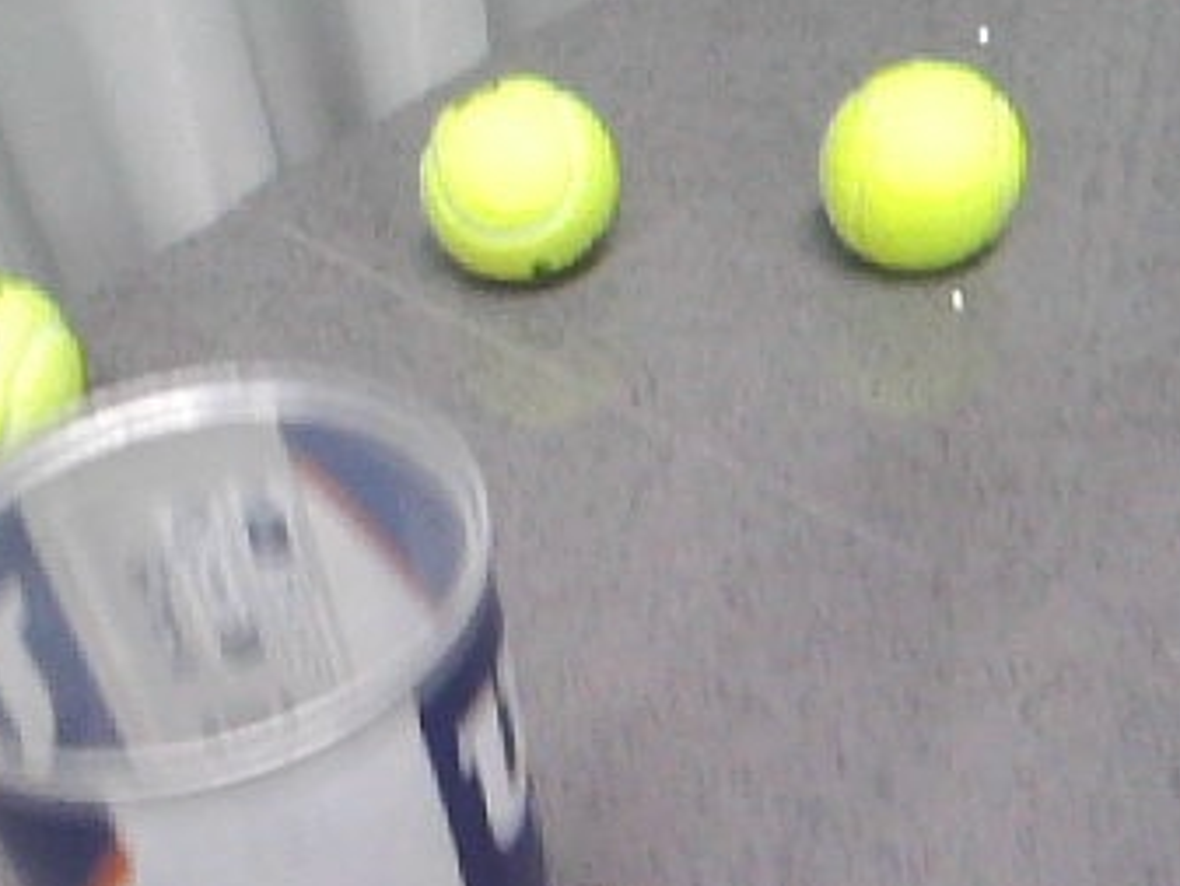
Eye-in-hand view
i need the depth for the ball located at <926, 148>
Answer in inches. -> 21
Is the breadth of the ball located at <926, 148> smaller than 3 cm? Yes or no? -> No.
